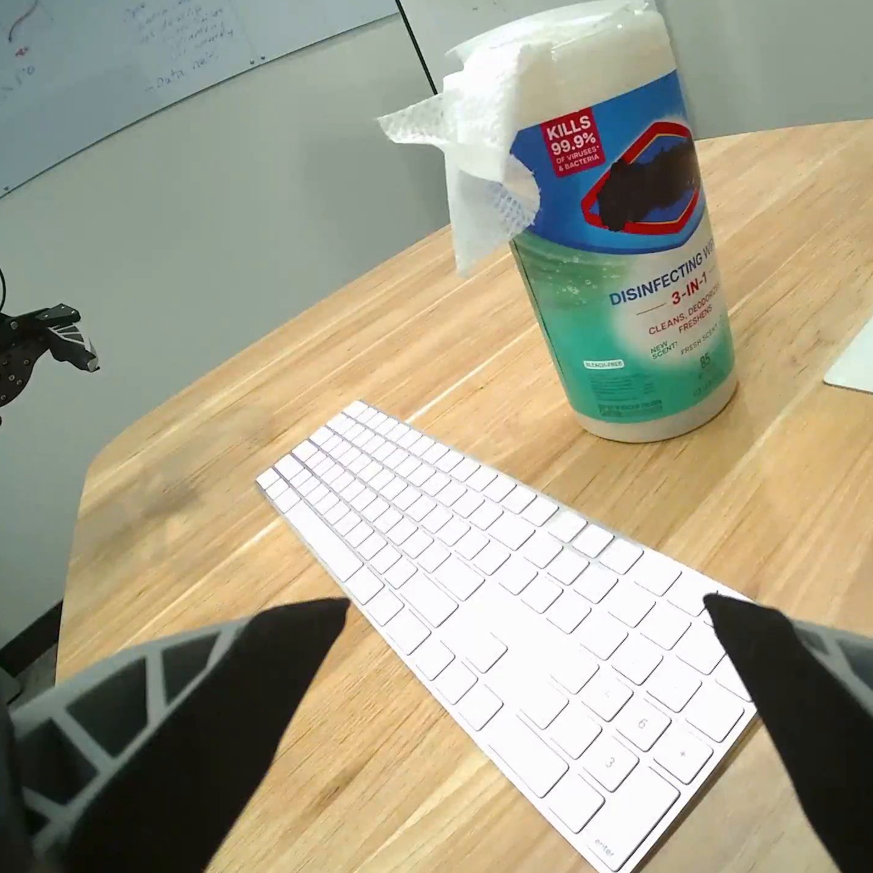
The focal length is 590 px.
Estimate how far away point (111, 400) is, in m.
1.745
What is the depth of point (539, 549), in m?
0.302
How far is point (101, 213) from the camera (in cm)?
158.6
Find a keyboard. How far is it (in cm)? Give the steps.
Pixel: (562, 638)
Endpoints: (429, 690), (603, 527)
Span in pixels = √((603 - 429)² + (690 - 527)²) = 238 px
Actual span ≈ 11.2 cm
Depth = focal length · actual span / span in pixels = 590 · 11.2 / 238 = 27.8 cm
